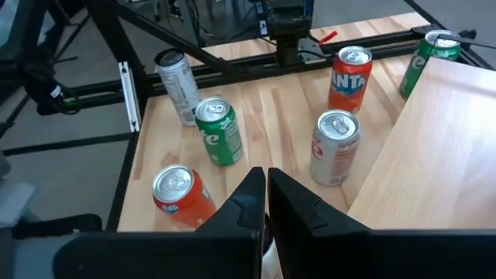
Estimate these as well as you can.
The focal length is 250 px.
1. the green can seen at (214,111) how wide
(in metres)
about 0.059 metres
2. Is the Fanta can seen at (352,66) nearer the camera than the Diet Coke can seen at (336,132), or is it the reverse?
the Diet Coke can
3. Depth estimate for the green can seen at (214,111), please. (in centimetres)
about 38.7 centimetres
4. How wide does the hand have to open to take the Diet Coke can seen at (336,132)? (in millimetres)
about 60 millimetres
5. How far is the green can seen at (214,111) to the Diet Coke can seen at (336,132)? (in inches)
about 7.1 inches
